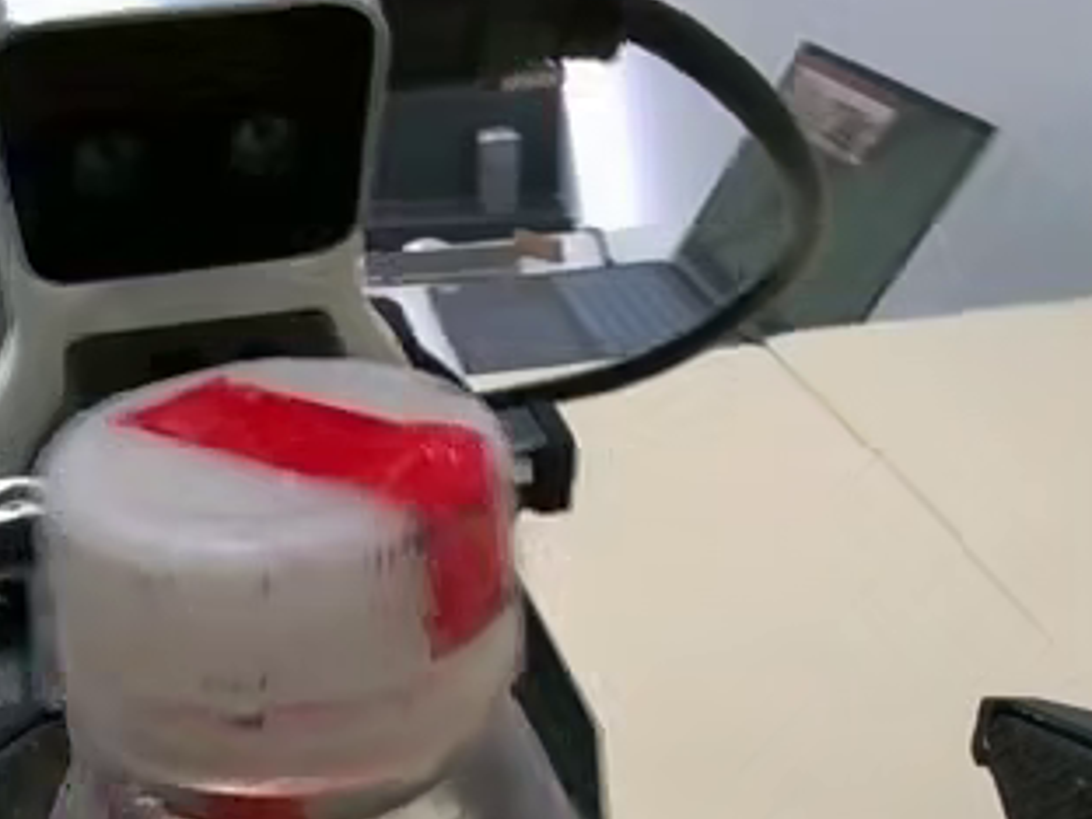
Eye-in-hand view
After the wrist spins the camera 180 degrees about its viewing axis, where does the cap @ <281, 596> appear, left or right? right
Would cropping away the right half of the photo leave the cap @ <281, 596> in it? yes
